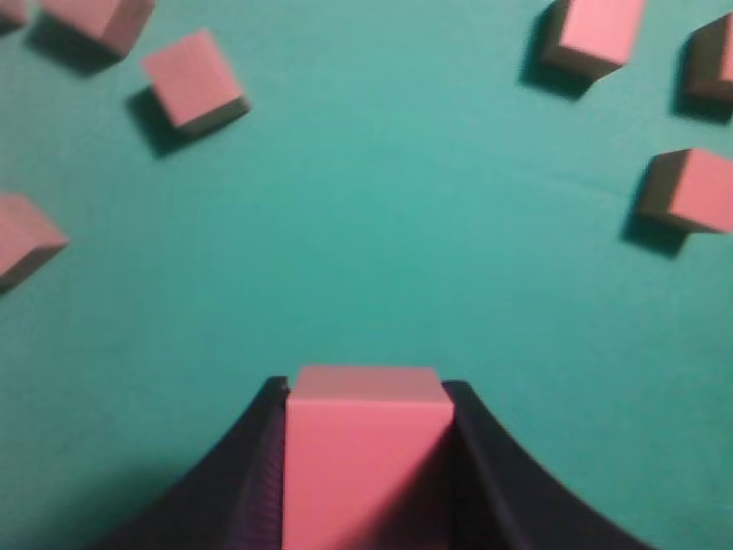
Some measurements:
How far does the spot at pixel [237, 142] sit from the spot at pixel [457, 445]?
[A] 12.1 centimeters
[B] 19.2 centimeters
B
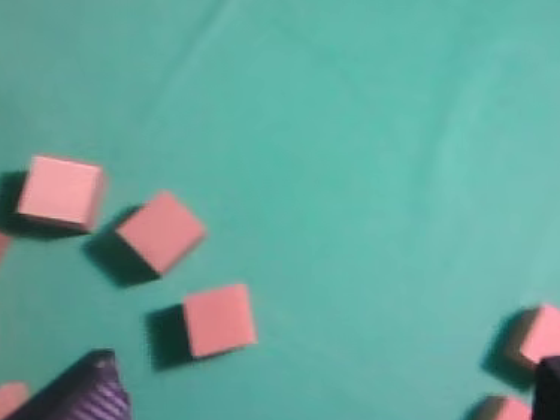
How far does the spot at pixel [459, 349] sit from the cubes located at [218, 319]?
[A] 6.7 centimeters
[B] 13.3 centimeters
B
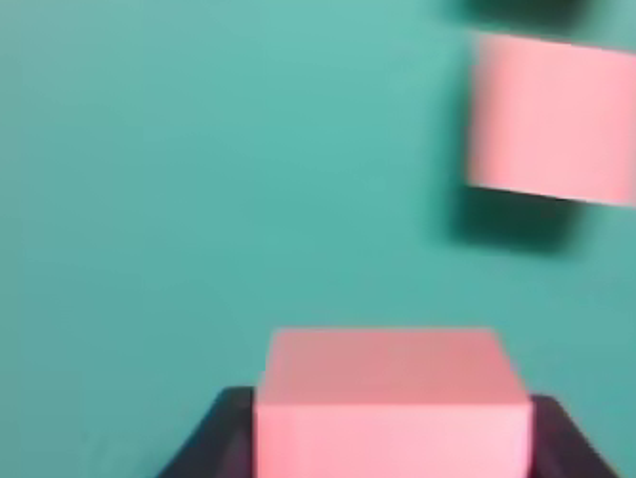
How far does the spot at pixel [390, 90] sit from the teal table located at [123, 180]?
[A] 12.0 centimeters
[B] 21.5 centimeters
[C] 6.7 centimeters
C
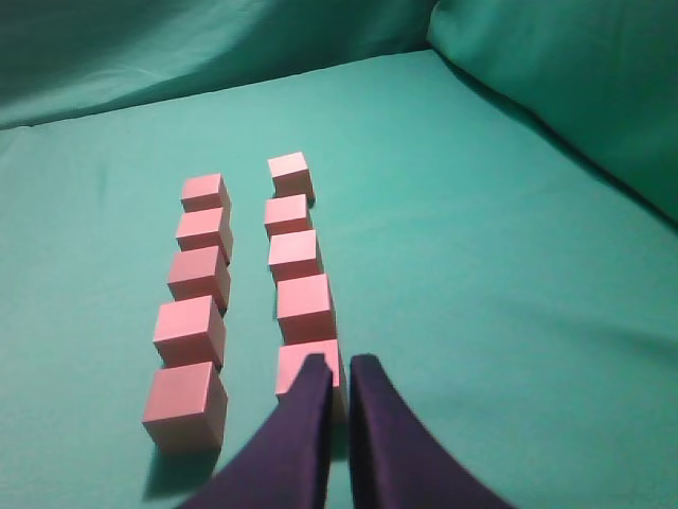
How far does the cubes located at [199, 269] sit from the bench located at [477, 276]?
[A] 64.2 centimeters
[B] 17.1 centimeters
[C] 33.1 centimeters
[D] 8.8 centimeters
B
